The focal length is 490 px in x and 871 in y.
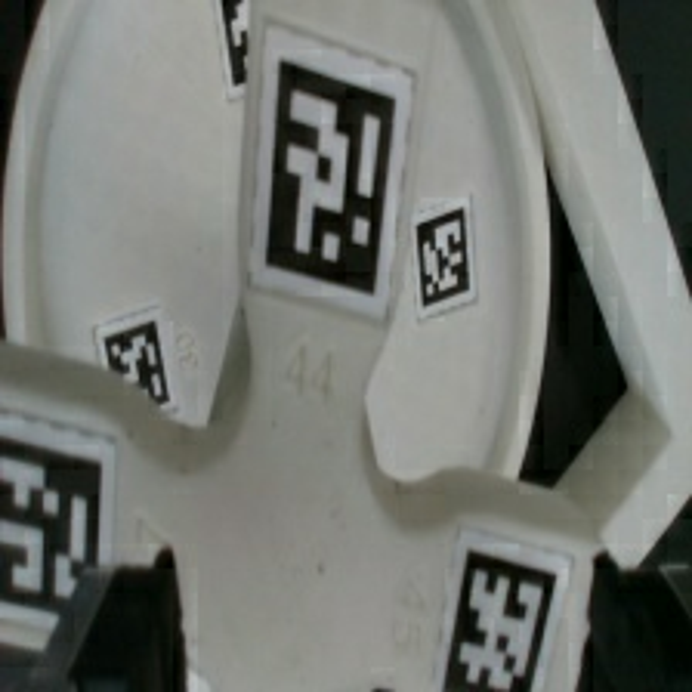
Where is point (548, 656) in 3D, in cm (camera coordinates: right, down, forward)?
(4.2, 3.8, 10.5)

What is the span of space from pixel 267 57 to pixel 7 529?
0.066 metres

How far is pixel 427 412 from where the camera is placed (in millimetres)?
212

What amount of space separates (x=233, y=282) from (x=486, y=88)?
0.348 ft

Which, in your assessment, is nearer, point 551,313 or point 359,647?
point 359,647

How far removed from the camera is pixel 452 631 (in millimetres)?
101

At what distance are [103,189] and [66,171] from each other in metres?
0.012

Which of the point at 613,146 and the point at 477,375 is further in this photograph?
the point at 477,375

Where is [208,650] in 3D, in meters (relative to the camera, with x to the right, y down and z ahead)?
(-0.028, 0.034, 0.096)

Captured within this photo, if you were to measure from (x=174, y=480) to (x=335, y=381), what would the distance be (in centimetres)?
3.1

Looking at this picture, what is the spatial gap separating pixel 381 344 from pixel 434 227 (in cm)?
11.6

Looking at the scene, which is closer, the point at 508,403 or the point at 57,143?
the point at 57,143

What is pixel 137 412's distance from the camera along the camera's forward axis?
0.300 ft

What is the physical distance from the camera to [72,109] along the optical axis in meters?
0.172

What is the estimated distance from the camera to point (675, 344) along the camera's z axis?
190mm

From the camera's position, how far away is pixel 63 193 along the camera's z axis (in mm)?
177

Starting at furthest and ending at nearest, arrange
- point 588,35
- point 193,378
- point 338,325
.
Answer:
point 193,378 > point 588,35 > point 338,325

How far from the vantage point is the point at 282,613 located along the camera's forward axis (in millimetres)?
96

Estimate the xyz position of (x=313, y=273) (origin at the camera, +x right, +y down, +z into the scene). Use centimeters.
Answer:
(-0.7, -0.7, 8.5)

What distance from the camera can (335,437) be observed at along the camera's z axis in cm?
9.1

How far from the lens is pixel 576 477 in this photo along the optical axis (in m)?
0.226

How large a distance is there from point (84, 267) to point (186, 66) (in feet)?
0.189

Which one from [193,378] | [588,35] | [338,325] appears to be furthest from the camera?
[193,378]
